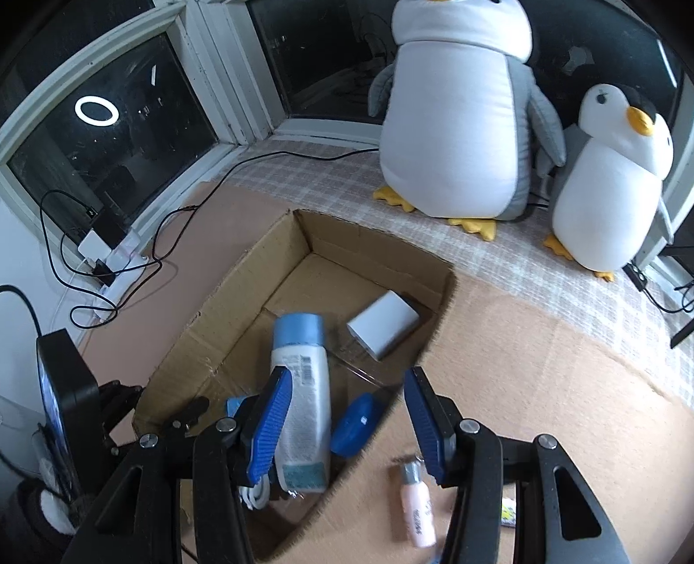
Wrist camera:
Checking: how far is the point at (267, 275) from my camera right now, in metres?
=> approximately 0.257 metres
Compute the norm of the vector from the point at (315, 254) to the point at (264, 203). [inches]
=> approximately 5.5 inches
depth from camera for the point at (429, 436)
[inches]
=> approximately 2.9 inches
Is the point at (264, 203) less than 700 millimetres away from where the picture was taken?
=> yes
